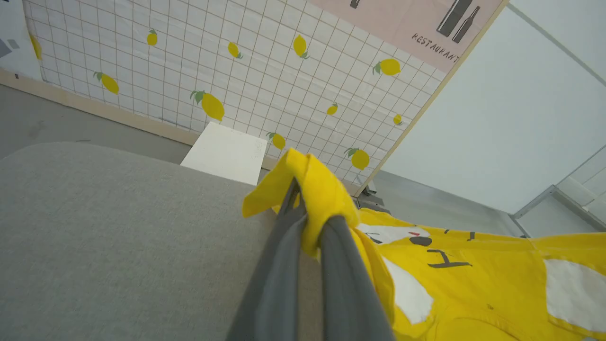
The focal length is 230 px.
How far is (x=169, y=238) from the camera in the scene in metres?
0.269

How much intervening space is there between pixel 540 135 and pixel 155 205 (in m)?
1.566

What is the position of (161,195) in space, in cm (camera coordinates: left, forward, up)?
(19.1, 31.1, -4.6)

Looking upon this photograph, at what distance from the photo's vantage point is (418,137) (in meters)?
1.072

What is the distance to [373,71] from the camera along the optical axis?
28.33 inches

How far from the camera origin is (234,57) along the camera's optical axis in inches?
27.24

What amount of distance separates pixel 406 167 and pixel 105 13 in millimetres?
1312

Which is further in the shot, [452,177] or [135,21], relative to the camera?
[452,177]

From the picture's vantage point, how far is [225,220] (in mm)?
316

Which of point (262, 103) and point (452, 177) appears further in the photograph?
point (452, 177)

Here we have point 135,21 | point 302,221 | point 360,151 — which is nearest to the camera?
point 302,221

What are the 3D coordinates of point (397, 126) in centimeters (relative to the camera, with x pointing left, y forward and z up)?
(-34.9, 84.2, 13.2)

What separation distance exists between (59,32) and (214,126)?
1.695 ft

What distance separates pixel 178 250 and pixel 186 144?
71.9 centimetres

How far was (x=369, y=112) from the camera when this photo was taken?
0.807 metres

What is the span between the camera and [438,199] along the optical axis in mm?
1361

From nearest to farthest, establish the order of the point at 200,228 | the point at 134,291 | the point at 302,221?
1. the point at 302,221
2. the point at 134,291
3. the point at 200,228

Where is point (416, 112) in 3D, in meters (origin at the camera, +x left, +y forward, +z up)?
(-0.403, 0.808, 0.174)

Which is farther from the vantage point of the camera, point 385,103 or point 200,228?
point 385,103

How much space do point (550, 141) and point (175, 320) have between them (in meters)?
1.632

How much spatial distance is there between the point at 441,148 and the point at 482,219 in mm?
668

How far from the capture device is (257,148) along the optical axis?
0.827m

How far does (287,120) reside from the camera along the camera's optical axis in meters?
0.827
